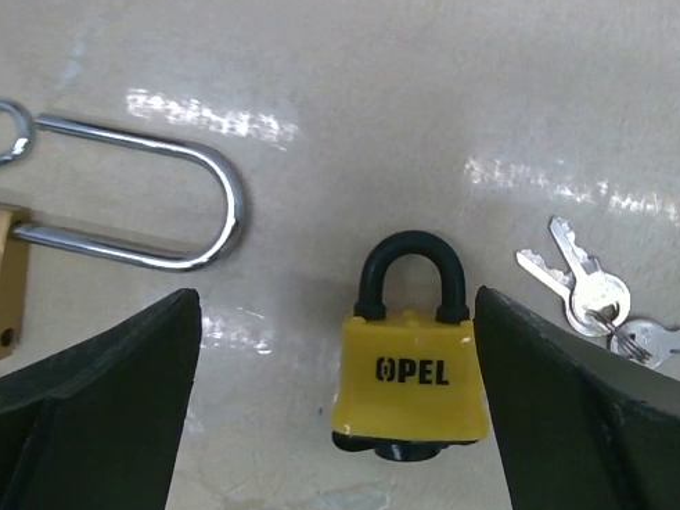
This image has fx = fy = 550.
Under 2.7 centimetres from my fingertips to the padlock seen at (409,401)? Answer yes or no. no
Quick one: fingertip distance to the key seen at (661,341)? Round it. Around 11 centimetres to the key seen at (661,341).
